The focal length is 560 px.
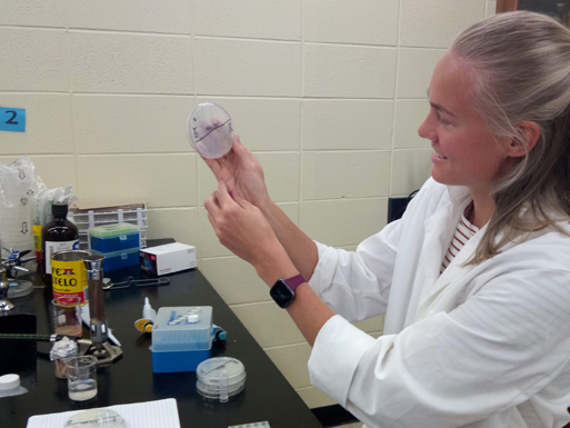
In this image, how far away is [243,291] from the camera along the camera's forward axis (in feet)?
8.40

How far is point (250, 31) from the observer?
91.6 inches

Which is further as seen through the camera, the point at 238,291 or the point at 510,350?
the point at 238,291

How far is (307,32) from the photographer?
7.87 ft

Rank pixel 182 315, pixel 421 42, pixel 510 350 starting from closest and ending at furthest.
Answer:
pixel 510 350 < pixel 182 315 < pixel 421 42

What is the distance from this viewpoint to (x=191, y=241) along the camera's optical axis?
244 cm

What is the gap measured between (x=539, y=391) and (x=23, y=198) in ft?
5.85

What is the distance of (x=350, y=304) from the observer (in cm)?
151

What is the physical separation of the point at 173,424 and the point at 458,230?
75 centimetres

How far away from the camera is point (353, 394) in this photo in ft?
3.36

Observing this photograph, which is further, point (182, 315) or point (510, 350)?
point (182, 315)

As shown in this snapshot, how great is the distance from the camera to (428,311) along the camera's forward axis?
3.70ft

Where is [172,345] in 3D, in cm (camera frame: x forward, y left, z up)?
(128, 25, -29)

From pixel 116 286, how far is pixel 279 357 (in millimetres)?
1060

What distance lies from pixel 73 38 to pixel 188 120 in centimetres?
102

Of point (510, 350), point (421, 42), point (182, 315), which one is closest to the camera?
point (510, 350)

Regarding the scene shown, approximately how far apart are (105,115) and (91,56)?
8.7 inches

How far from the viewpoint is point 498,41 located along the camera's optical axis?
1.04 m

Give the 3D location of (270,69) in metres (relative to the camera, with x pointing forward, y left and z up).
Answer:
(2.38, 0.06, 0.61)

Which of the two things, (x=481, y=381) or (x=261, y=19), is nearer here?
(x=481, y=381)

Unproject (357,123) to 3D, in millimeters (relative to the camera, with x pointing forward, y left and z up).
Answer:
(2542, -330, 410)

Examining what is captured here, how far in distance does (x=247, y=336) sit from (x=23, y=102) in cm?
131

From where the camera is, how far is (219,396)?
1167 millimetres
